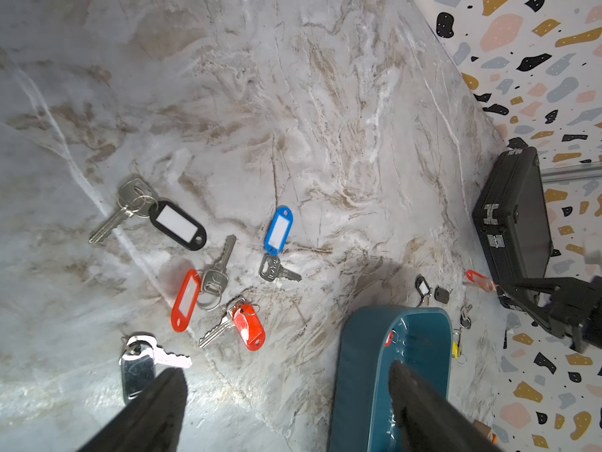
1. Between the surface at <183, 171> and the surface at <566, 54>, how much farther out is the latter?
by 10.6in
